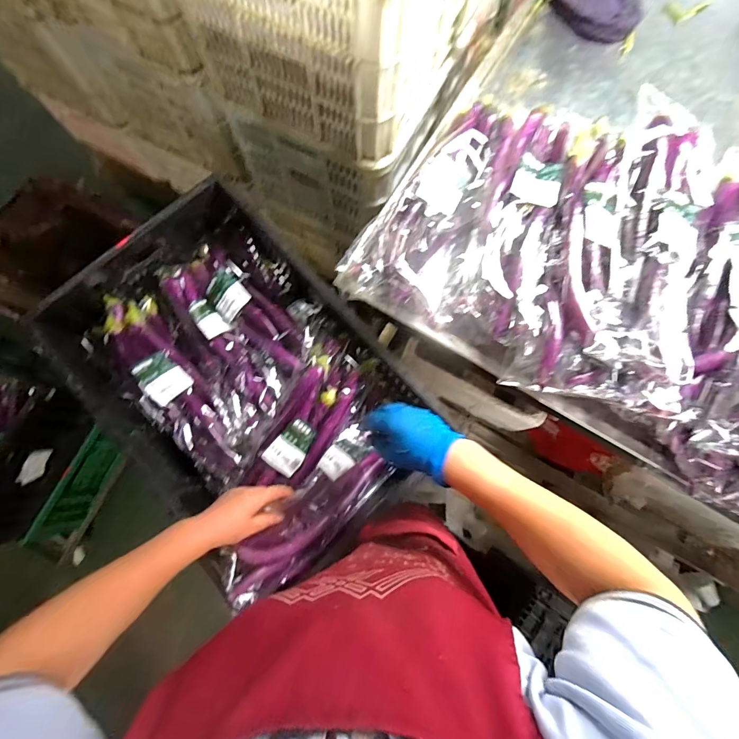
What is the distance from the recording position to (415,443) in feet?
1.396

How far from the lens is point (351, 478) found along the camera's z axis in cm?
60.2

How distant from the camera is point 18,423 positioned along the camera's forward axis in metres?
0.845

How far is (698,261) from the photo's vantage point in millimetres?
514

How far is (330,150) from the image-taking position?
76.3 centimetres

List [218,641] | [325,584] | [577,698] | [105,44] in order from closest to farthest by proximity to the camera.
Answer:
[577,698] → [218,641] → [325,584] → [105,44]

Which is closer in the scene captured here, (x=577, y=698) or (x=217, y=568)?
(x=577, y=698)

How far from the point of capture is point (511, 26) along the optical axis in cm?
71.4

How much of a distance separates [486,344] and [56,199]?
1.510 meters

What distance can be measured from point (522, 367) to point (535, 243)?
0.165 m

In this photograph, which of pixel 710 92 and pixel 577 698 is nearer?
pixel 577 698

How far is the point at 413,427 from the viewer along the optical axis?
44.1 cm

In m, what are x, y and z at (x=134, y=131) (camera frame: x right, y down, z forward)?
(-0.667, -0.676, 1.085)

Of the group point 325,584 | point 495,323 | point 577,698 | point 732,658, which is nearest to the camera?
point 577,698

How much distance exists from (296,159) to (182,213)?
0.333 m

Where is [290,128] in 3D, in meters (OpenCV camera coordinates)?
(-0.155, -0.475, 0.755)

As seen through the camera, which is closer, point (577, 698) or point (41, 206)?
point (577, 698)

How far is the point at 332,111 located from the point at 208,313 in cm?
42.0

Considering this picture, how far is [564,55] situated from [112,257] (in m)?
0.894

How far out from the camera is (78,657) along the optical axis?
0.346 m

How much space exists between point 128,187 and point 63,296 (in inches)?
41.21

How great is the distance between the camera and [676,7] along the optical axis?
0.743m

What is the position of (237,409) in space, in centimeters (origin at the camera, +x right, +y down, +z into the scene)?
(-21.0, 6.5, 61.1)
